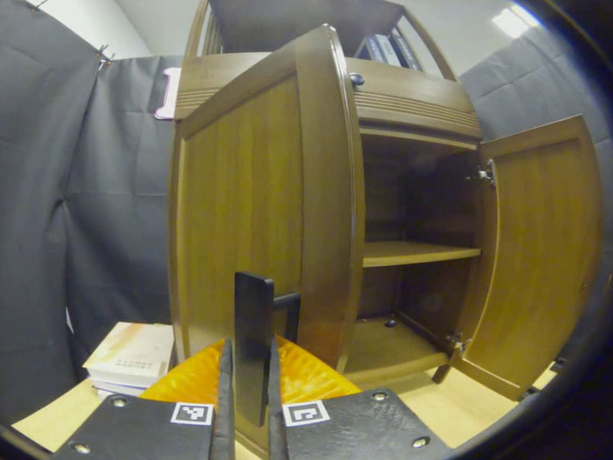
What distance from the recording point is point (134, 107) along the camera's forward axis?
77.2cm

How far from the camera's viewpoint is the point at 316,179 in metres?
0.15

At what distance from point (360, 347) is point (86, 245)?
1.05 m

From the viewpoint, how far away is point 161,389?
0.231 ft

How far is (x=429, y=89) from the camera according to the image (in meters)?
0.30

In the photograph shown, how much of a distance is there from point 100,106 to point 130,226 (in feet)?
2.15

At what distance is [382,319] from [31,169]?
135.7cm

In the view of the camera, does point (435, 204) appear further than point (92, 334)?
No

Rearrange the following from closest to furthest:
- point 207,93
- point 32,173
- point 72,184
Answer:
point 207,93
point 32,173
point 72,184

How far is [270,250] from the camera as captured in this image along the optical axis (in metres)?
0.18

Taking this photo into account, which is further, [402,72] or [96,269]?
[96,269]

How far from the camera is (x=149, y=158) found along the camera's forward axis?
0.81m

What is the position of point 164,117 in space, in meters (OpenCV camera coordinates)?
(-0.555, -0.529, 0.819)

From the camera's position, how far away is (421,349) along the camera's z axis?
0.51 m

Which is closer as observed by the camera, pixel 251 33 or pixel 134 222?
pixel 251 33

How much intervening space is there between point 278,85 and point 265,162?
0.241 feet

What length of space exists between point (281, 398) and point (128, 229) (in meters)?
0.98

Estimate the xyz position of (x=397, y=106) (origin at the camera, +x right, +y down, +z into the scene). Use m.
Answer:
(0.133, -0.180, 0.289)

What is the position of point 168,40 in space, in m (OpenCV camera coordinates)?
(-1.121, -1.996, 1.432)

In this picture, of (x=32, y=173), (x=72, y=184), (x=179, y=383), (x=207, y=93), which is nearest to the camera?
(x=179, y=383)

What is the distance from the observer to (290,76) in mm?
161

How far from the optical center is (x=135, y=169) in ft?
2.60

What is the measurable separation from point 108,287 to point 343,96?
3.590ft
